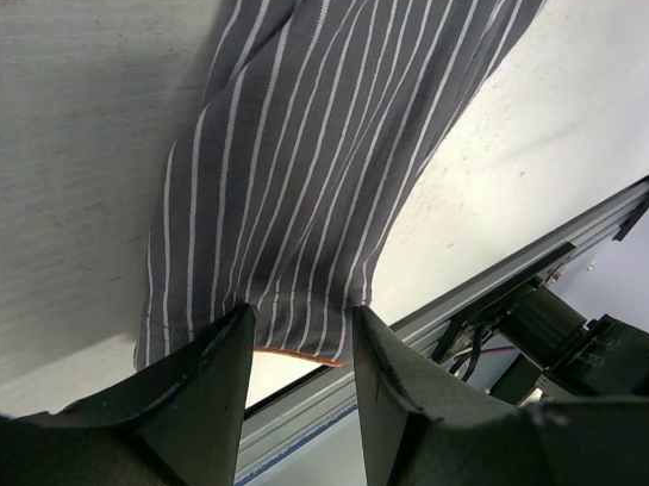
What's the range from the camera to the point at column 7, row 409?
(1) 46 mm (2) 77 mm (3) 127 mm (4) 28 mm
3
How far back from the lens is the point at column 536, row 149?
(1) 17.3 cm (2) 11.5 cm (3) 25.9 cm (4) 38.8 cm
3
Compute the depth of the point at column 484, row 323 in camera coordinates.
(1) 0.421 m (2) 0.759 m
1
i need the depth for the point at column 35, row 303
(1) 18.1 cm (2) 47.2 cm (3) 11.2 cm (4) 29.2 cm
3
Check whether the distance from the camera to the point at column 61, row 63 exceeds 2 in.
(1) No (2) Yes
2
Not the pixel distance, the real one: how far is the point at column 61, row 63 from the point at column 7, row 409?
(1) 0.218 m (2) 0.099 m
2
